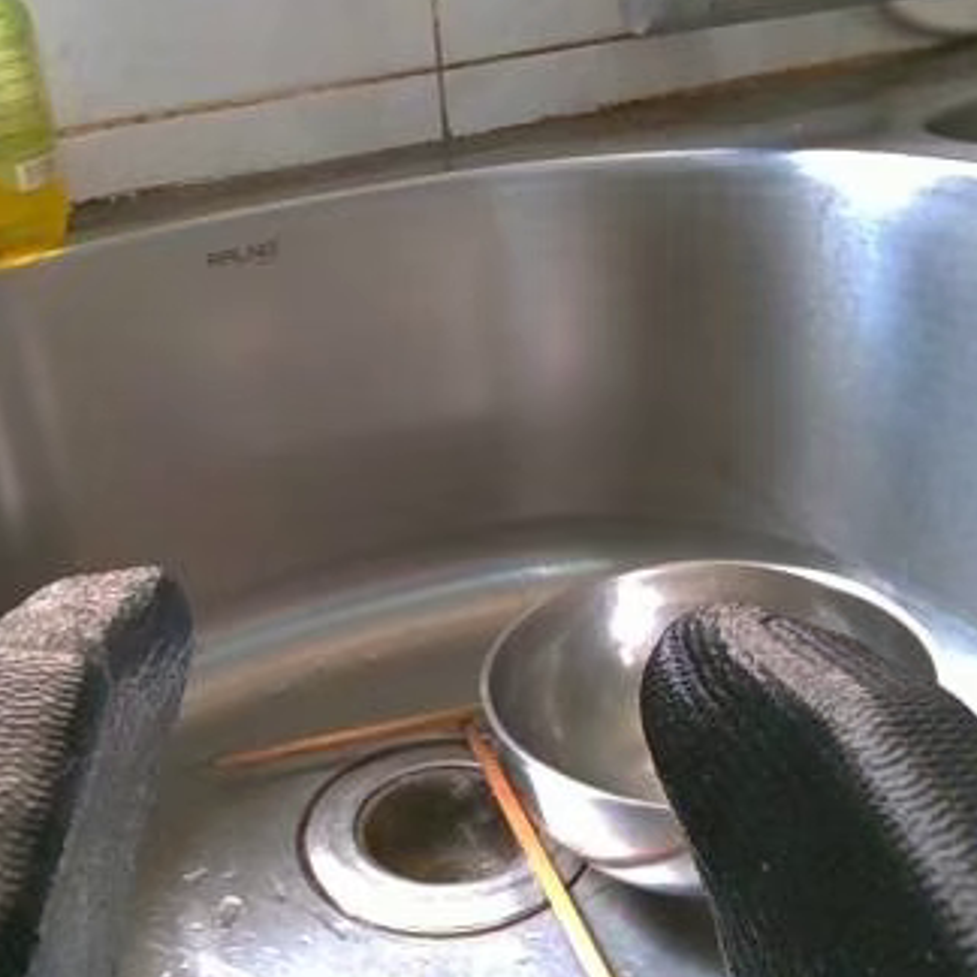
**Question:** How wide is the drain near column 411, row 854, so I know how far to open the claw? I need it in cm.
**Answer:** 7.1 centimetres

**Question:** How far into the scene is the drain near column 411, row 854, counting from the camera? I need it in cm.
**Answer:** 43.5 centimetres

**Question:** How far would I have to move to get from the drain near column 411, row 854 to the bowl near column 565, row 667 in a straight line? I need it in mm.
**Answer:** 86 millimetres

